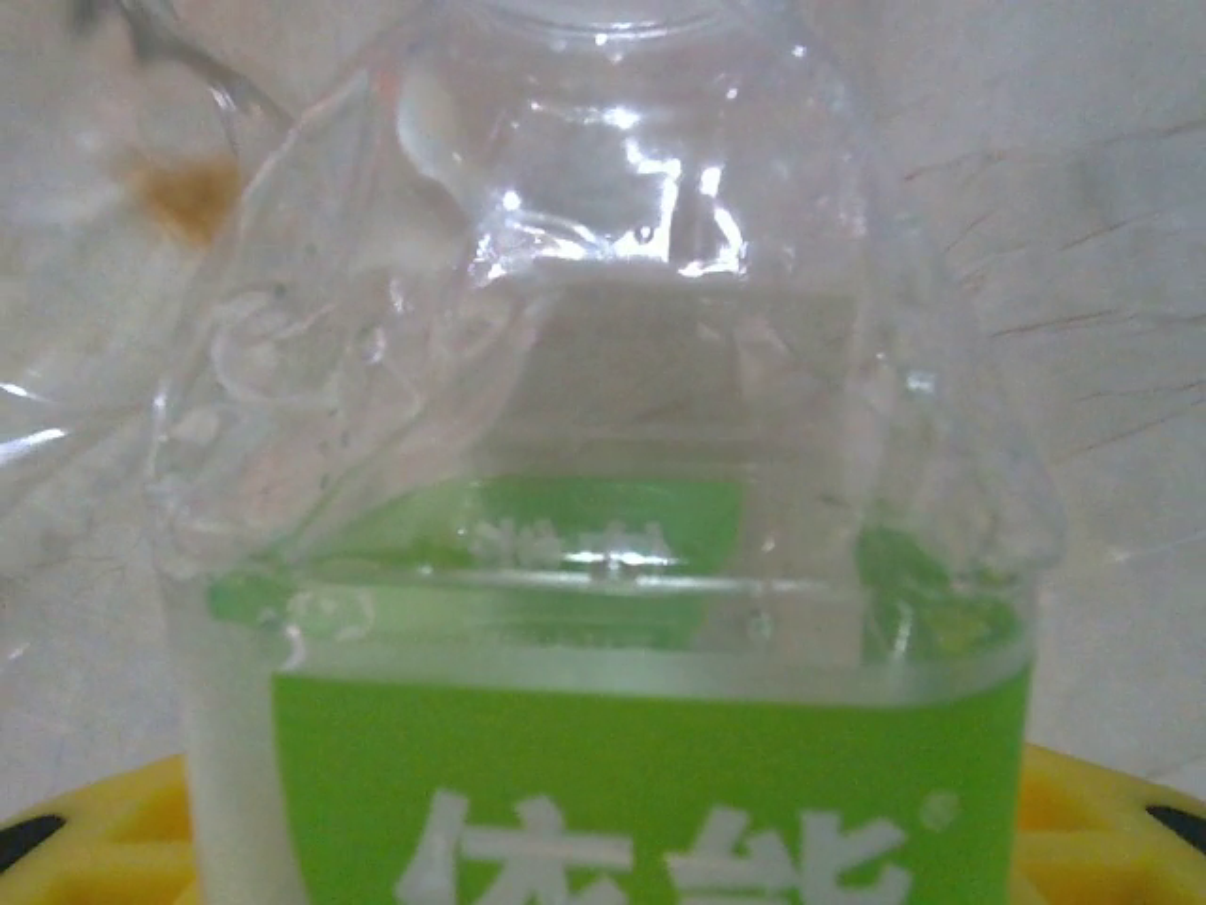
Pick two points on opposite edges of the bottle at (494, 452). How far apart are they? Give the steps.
Real size ≈ 12.6 cm
Endpoints: (157, 452), (1027, 452)
Apparent size = 1027 - 157 = 870 px
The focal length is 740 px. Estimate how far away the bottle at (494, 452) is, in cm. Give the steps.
Depth = focal length · real size / apparent size = 740 · 12.6 / 870 = 10.7 cm
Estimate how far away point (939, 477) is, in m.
0.104
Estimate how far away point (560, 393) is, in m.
0.105
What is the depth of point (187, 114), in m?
0.104
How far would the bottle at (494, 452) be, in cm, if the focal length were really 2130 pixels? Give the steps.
Depth = focal length · real size / apparent size = 2130 · 12.6 / 870 = 30.8 cm
